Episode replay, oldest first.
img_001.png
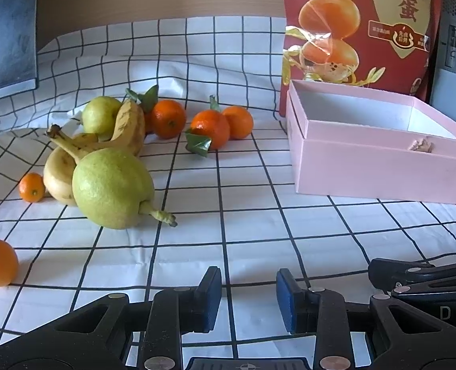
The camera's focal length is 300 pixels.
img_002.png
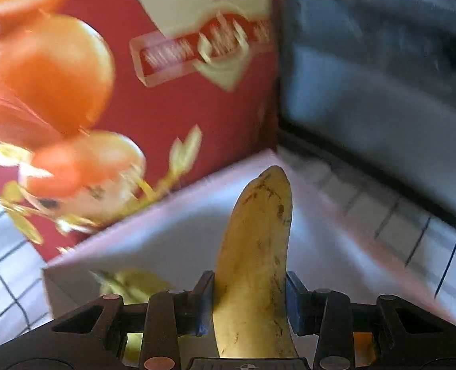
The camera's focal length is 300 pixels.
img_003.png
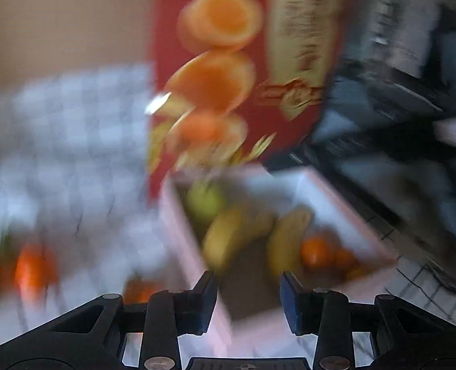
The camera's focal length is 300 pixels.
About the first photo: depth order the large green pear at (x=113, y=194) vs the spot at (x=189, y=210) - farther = spot at (x=189, y=210)
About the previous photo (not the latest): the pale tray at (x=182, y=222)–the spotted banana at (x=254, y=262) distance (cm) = 9.4
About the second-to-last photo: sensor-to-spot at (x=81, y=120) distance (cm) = 14.9
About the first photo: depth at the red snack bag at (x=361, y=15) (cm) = 34.6
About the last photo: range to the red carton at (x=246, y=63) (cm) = 31.0
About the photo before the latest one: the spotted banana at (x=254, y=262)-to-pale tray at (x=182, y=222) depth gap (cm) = 8.2
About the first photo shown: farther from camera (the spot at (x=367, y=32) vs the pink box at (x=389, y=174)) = spot at (x=367, y=32)
